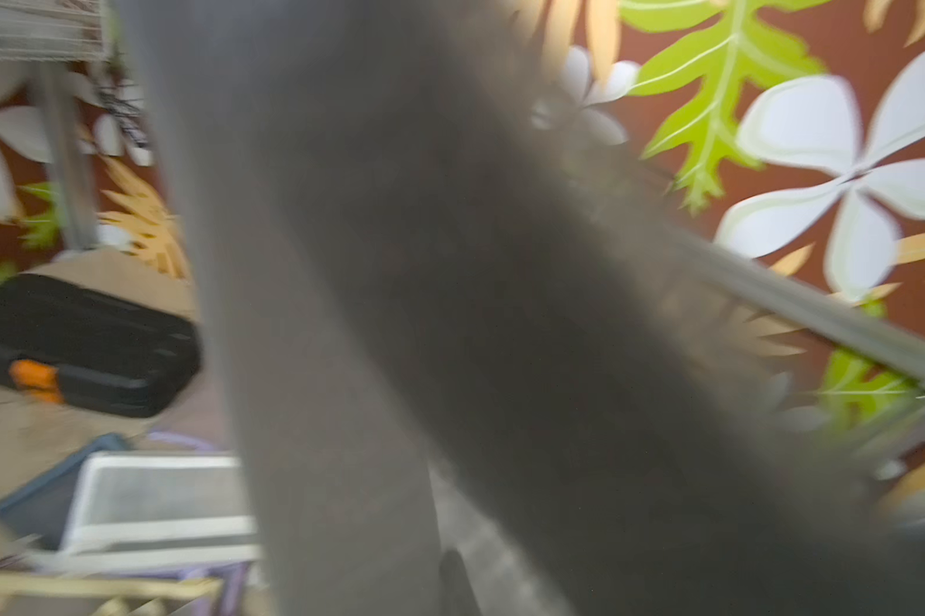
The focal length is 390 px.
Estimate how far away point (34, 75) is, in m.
0.56
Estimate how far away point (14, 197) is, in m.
0.61
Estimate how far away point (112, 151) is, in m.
0.62
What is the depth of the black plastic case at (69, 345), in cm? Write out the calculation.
Actual size ≈ 14.6 cm
Edge pixels: (53, 401), (87, 288)
Size in pixels = √((87 - 53)² + (401 - 288)²) = 118 px
Distance = focal length · actual size / size in pixels = 390 · 14.6 / 118 = 48.3 cm
